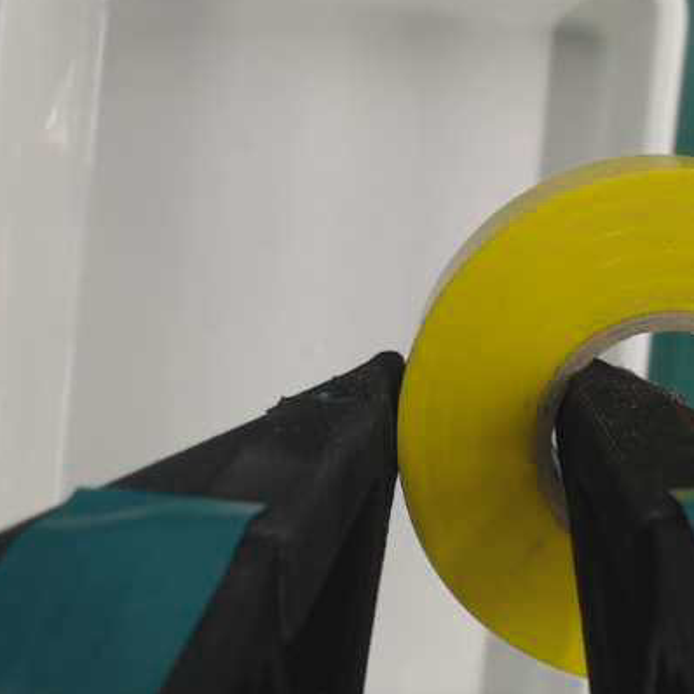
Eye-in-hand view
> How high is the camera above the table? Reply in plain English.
The lens's height over the table is 39 centimetres.
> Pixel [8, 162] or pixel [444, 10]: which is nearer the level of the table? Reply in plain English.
Of pixel [8, 162] and pixel [444, 10], pixel [444, 10] is lower.
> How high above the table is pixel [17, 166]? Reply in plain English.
Pixel [17, 166] is 3 centimetres above the table.
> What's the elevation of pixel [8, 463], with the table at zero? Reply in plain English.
Relative to the table, the height of pixel [8, 463] is 3 centimetres.
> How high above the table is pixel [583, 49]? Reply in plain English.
Pixel [583, 49] is 0 centimetres above the table.
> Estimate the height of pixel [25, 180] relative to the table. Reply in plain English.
Measured up from the table, pixel [25, 180] is at 3 centimetres.
